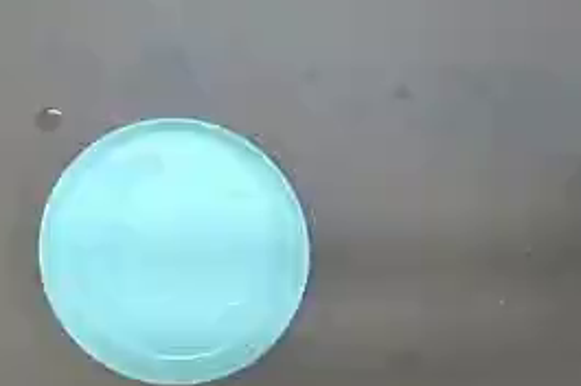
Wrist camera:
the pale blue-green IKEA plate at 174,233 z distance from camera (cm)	59.1
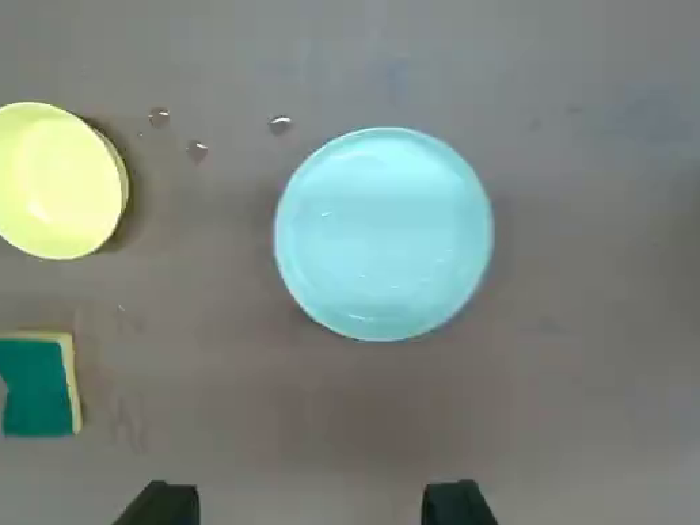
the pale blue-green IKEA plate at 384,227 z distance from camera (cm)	45.7
